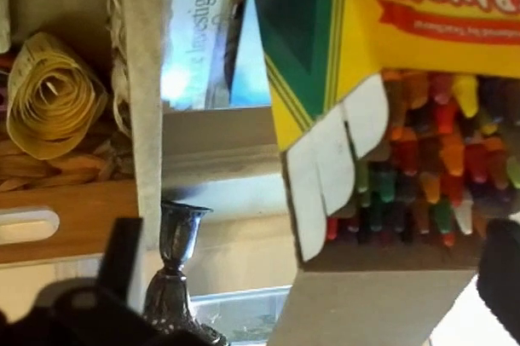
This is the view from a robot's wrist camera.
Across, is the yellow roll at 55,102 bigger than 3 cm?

yes

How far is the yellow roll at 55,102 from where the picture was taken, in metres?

0.353 m

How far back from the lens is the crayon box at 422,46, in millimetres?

181 mm

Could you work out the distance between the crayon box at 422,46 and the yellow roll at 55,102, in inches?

8.8 in

